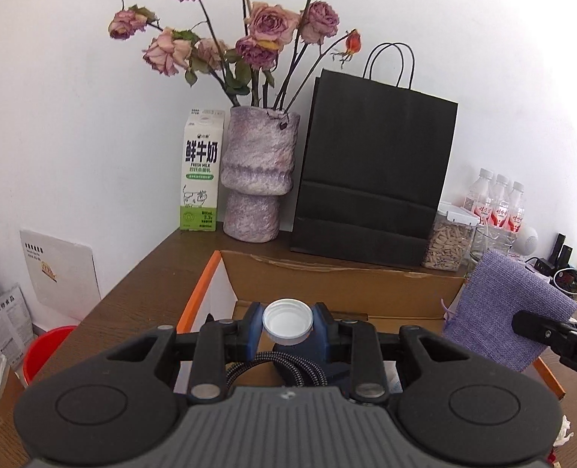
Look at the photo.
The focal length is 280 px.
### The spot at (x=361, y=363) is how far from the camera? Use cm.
7.2

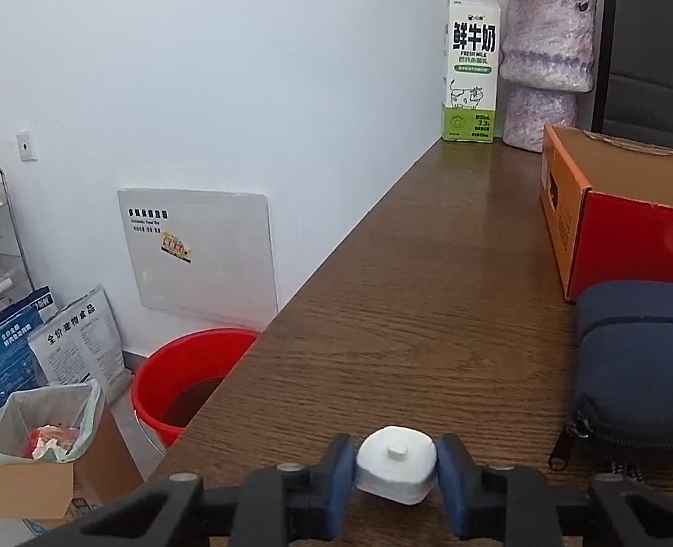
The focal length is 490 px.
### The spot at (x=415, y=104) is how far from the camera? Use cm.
77.7

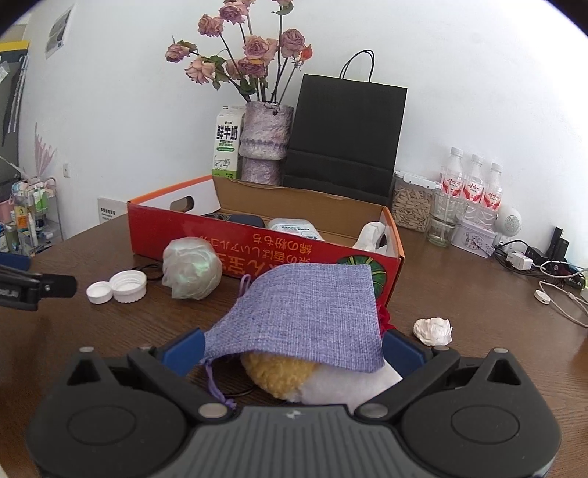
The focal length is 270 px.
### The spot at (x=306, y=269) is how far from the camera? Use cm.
21.3

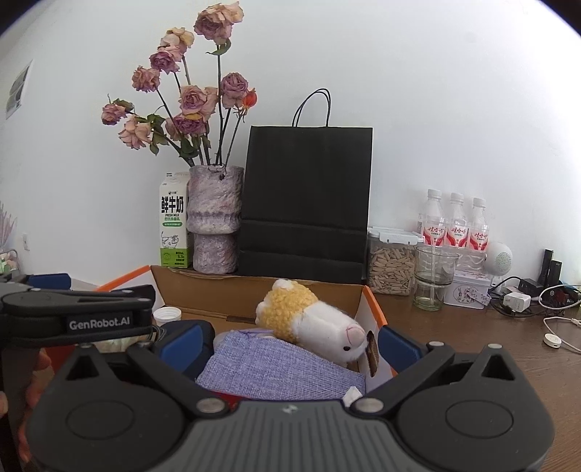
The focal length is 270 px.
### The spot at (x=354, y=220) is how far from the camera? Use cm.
49.6

